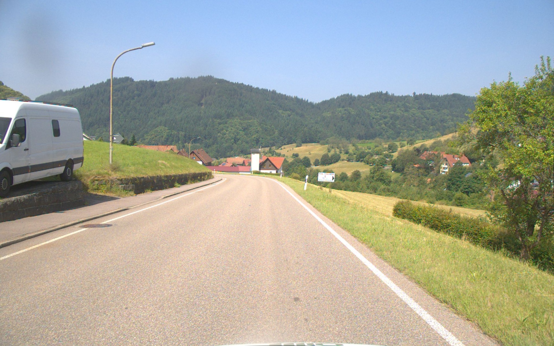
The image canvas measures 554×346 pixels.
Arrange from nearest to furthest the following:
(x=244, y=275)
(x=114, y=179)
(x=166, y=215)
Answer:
(x=244, y=275), (x=166, y=215), (x=114, y=179)

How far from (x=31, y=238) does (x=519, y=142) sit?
1601 centimetres

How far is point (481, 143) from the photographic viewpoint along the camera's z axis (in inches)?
807

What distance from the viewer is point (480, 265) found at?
7.05 m

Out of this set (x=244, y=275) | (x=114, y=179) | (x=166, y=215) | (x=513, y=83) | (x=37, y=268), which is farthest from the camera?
(x=114, y=179)

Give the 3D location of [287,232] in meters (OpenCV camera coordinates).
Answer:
(0.14, 1.42, 11.14)

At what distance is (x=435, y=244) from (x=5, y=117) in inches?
465

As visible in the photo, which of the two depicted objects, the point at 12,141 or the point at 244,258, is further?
the point at 12,141

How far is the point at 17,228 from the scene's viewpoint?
10947mm

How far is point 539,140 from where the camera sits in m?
18.1

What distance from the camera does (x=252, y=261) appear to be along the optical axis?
7638 millimetres

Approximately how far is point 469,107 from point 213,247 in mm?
14462

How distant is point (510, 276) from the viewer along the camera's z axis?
6191 millimetres

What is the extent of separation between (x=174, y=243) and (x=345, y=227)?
15.3 ft

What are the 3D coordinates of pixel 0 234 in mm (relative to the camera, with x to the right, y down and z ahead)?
(-5989, 1301, 9919)

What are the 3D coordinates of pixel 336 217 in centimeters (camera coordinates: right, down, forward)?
(165, 137, 1408)

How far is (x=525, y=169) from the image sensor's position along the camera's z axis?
16.0 metres

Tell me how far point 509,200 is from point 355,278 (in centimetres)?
1450

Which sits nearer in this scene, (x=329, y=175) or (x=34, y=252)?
(x=34, y=252)

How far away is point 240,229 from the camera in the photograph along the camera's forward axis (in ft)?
38.2

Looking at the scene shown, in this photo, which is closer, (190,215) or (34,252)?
(34,252)

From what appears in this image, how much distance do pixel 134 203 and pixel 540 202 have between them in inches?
631

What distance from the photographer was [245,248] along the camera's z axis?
29.0 ft
